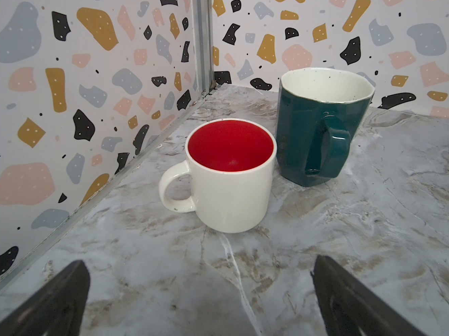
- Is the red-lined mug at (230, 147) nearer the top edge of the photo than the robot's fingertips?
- Yes.
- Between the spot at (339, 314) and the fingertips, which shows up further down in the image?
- The spot at (339, 314).
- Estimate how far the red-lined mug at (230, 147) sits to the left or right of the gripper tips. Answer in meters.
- 0.031 m to the right.
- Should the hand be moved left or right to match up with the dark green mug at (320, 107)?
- Right.
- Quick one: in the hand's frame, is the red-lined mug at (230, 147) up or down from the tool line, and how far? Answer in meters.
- 0.030 m down.
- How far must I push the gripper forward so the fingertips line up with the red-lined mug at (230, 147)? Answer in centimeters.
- 16.0 cm.
